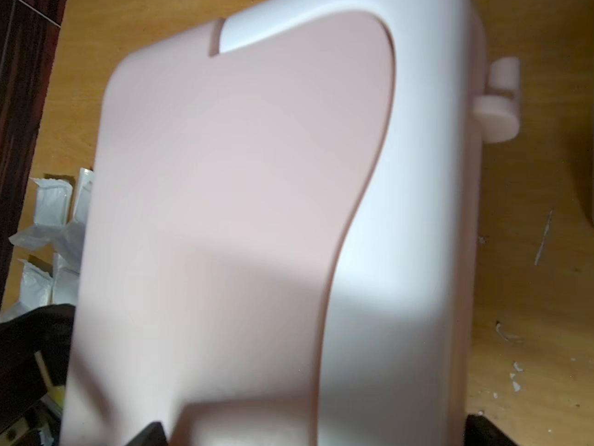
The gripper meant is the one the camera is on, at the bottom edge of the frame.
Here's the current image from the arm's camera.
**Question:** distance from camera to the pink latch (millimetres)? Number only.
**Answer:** 81

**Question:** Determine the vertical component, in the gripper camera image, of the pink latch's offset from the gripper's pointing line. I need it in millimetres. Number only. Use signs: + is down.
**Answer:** -85

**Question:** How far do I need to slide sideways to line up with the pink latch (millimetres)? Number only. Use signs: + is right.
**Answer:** 48

